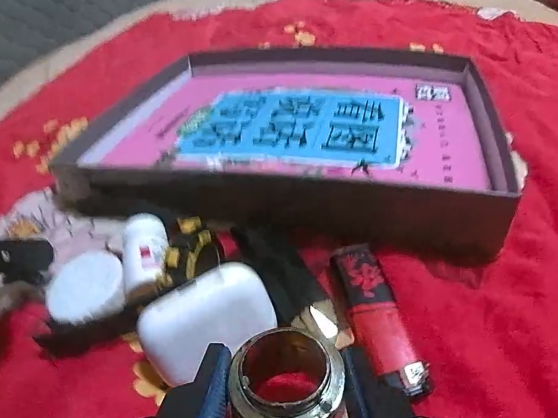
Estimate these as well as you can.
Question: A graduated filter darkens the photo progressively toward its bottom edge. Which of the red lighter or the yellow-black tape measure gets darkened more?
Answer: The red lighter.

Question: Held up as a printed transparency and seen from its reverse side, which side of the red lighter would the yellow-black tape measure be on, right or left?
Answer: Right.

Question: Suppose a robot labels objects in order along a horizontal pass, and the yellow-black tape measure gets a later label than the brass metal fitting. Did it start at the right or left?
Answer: Right.

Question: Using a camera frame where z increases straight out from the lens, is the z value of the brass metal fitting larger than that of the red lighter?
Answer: No.

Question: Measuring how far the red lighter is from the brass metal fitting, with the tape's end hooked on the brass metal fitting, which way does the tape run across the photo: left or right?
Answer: Right.

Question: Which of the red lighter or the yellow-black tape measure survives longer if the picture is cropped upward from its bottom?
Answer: The yellow-black tape measure.

